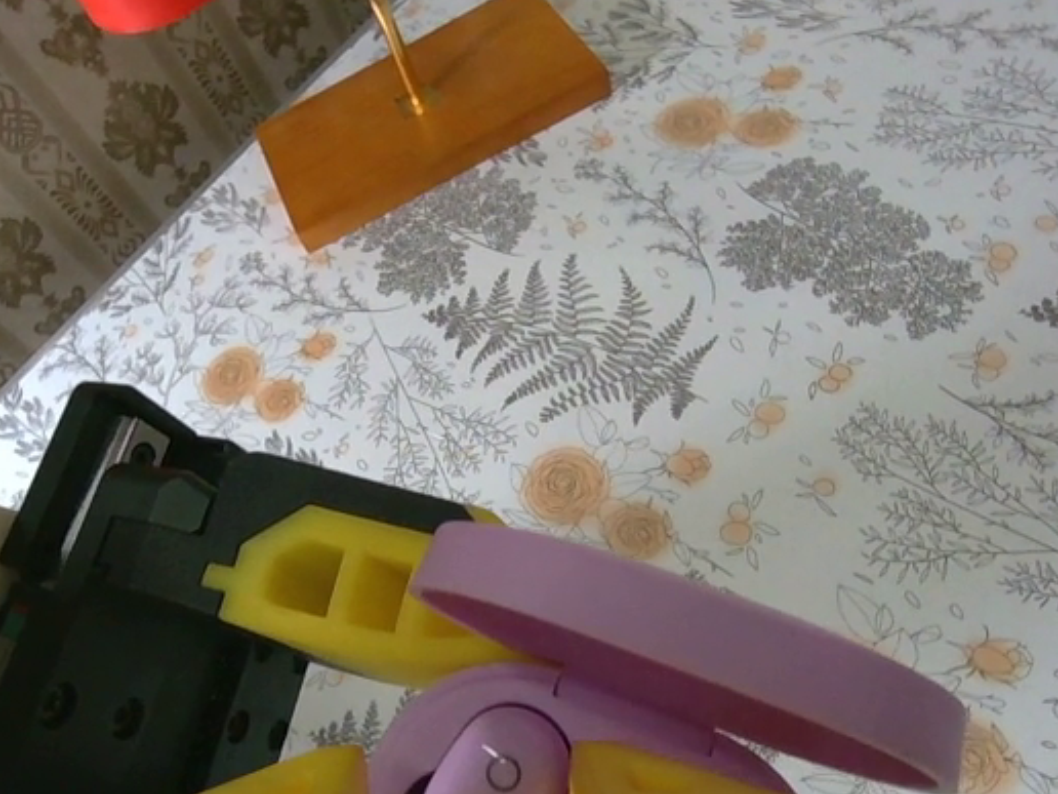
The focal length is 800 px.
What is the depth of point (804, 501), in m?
0.343
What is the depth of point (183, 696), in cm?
13.9
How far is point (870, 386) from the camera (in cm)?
35.8
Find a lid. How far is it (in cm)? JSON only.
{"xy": [665, 641], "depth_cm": 7.4}
